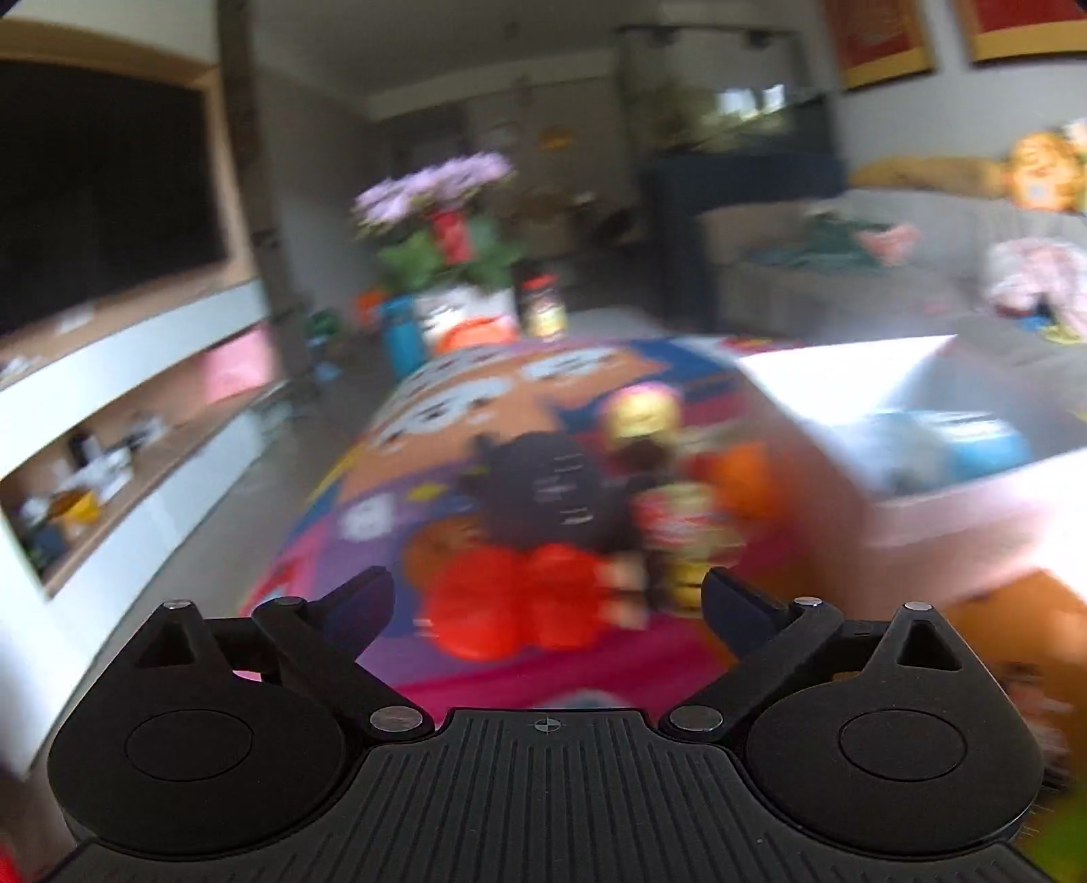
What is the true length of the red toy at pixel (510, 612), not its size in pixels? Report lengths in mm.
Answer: 76 millimetres
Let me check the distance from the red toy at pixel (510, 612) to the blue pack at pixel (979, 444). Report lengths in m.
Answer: 0.267 metres
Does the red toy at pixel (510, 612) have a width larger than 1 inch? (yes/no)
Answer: Yes
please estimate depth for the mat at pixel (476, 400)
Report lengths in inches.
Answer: 18.8 inches
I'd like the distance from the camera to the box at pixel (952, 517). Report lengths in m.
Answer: 0.156 metres
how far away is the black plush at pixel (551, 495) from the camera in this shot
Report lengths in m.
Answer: 0.222 metres
